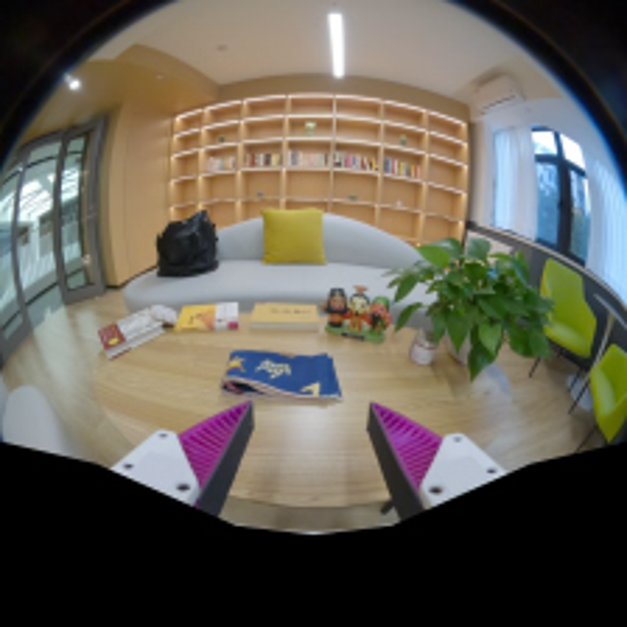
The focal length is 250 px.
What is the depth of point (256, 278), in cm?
126.6
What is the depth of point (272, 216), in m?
1.48
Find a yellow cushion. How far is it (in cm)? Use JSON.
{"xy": [289, 236], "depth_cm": 150.3}
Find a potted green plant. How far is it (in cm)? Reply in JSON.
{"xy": [485, 300], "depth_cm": 41.1}
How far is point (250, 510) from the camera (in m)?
0.56
